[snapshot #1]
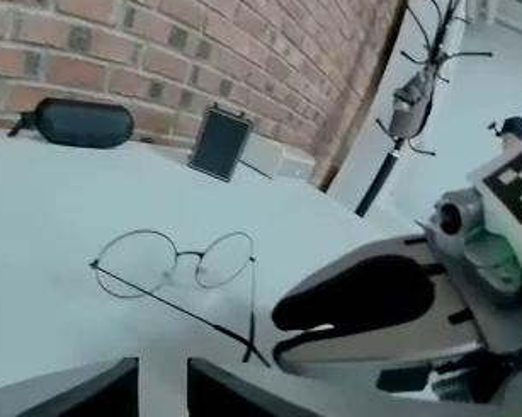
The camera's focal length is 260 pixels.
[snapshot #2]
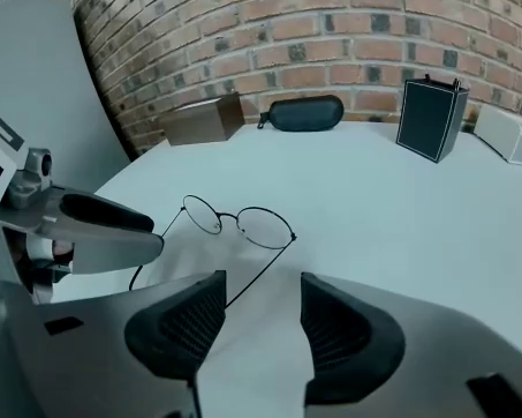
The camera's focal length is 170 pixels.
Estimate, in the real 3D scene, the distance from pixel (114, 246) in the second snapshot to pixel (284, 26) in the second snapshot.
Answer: My estimate is 483 mm.
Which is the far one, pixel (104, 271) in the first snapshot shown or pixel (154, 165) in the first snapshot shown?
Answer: Pixel (154, 165) in the first snapshot shown sits farther back.
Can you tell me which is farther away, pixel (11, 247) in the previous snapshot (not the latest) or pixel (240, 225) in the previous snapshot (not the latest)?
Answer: Pixel (240, 225) in the previous snapshot (not the latest) is the farther one.
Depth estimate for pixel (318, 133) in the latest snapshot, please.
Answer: It's 340 mm away.
